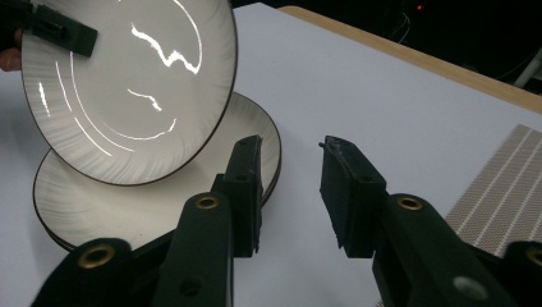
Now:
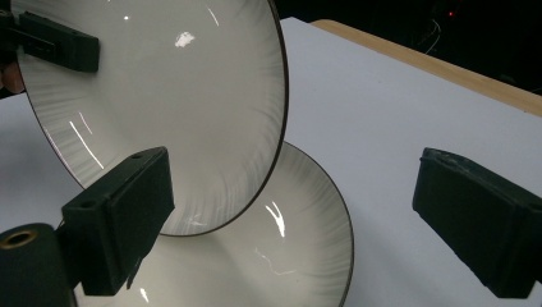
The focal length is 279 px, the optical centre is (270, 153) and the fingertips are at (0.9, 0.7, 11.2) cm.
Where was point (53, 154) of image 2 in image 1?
[32, 121]
